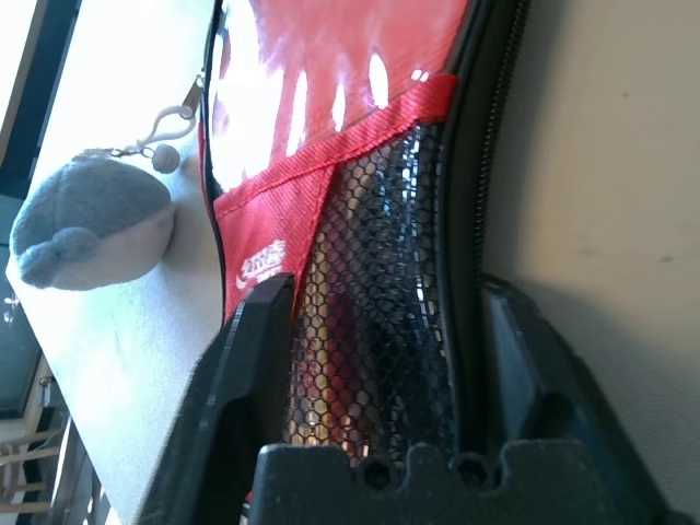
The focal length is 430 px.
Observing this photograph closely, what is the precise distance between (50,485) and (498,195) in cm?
268.6

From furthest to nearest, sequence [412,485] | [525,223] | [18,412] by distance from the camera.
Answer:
[18,412], [525,223], [412,485]

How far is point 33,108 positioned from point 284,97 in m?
2.14

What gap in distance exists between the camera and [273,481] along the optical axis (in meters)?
0.06

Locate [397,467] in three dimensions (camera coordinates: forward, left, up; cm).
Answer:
(6.3, -0.8, -3.0)

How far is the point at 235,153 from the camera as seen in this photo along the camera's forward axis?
0.633 ft

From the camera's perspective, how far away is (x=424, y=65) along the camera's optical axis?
12.1 cm

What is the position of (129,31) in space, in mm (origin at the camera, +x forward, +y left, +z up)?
(423, 213, 230)

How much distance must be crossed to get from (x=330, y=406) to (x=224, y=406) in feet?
0.17

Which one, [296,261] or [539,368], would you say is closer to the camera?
[539,368]

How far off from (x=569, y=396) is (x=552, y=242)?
43 mm

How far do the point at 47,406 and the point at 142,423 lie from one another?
7.580ft

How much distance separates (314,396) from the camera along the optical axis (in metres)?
0.12

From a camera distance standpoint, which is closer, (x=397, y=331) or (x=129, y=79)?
(x=397, y=331)

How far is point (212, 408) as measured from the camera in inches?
2.84

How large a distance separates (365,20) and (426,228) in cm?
8.3

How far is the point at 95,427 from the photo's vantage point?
0.29 m

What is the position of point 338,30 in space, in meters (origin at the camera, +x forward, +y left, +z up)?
(0.157, 0.002, 0.085)

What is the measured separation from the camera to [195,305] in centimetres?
22.8

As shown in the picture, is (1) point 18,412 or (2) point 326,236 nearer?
(2) point 326,236

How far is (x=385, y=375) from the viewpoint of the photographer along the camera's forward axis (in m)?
0.11

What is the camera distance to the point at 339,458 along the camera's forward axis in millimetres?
63

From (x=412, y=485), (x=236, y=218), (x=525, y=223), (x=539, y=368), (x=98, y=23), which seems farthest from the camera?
(x=98, y=23)
